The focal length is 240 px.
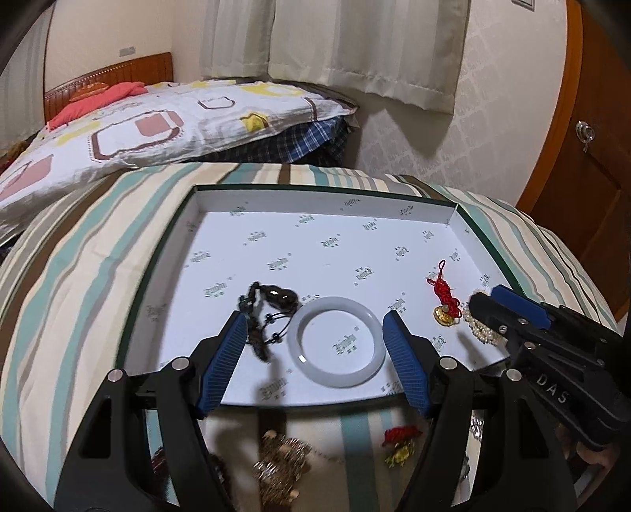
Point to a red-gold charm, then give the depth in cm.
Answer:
(401, 441), 11.0 cm

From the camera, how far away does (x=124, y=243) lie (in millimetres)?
202

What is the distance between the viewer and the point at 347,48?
0.630m

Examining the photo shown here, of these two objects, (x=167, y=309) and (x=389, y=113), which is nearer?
(x=167, y=309)

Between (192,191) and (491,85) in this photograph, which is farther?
(491,85)

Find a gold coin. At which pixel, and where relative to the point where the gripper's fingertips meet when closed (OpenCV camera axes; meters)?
[444,292], offset (0.117, 0.000, 0.068)

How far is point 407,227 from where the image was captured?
0.924 ft

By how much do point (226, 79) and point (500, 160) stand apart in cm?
142.3

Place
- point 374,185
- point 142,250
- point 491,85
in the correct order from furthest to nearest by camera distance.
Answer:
point 491,85, point 374,185, point 142,250

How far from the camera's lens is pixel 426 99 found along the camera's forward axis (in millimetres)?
589

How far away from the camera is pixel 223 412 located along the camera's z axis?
0.117 metres

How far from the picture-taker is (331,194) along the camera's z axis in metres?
0.261

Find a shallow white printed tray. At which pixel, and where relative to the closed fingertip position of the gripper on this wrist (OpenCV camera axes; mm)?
[315, 236], offset (0, -53, 116)

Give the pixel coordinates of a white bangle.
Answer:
[335,305]

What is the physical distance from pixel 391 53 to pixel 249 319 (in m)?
0.901

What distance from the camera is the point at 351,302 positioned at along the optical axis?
185mm

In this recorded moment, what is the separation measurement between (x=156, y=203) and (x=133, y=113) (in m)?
0.611

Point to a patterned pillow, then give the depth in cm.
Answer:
(158,121), 47.7 cm

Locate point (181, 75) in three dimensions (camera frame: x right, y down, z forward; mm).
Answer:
(-1281, -1708, 1575)

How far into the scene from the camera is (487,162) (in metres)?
0.639

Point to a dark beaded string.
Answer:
(272, 299)

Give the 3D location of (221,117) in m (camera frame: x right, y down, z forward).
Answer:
(-0.264, -0.379, 0.564)

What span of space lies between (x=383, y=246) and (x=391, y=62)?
76.9cm
